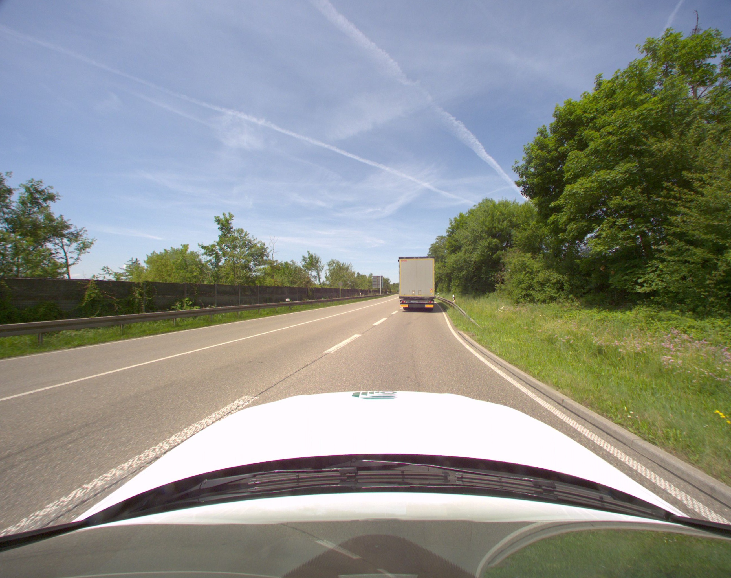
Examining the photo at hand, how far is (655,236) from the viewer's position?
1144 centimetres

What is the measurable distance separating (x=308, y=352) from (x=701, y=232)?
41.2ft

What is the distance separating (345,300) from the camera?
126 feet

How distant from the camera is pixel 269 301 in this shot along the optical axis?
20972mm

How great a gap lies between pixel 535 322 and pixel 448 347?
4981 mm

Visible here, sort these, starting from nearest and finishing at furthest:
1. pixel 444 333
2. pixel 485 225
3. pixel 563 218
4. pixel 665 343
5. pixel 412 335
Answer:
1. pixel 665 343
2. pixel 412 335
3. pixel 444 333
4. pixel 563 218
5. pixel 485 225

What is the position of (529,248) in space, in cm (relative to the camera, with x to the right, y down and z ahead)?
(1381, -336, 2384)

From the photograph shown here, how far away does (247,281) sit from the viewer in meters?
20.4

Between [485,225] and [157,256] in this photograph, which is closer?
[485,225]

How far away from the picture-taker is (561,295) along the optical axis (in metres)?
17.6

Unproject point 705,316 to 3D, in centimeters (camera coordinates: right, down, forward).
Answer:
(1093, 94, 894)

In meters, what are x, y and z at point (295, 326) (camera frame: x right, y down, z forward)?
(-3.38, 1.75, 12.29)

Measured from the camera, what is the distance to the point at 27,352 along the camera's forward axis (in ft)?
23.3

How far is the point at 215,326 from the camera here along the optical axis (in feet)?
42.0

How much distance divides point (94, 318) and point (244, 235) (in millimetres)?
13854

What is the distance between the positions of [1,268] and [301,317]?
477 inches

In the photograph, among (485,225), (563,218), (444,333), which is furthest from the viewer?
(485,225)

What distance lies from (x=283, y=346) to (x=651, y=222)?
15.7m

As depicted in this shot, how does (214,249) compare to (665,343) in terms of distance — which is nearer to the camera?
(665,343)

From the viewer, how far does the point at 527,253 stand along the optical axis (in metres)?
23.0

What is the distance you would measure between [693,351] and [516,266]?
1637 centimetres

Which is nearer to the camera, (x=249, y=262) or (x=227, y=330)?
(x=227, y=330)

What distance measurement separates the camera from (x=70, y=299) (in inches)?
369
